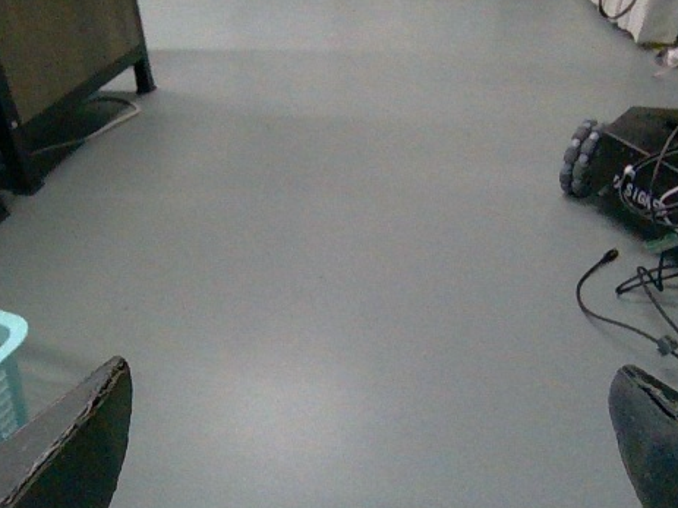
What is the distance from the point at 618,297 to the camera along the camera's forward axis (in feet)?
3.07

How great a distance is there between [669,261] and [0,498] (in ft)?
3.54

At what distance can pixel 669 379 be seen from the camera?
0.79 metres

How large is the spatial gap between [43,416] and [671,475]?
9.0cm

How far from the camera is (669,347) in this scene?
820mm

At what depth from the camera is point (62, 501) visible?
7.6 centimetres

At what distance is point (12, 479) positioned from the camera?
68 millimetres

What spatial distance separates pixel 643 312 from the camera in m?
0.91

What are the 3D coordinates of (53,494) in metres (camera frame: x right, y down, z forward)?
(-0.037, 0.031, 0.074)

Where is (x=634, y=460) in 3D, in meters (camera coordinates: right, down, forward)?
(0.047, 0.033, 0.094)

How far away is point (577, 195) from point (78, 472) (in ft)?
4.00

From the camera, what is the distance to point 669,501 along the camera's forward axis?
0.09 m

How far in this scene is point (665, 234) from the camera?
98.7cm

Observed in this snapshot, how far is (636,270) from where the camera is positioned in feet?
3.27

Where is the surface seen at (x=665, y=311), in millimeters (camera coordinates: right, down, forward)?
(501, 88, 904)
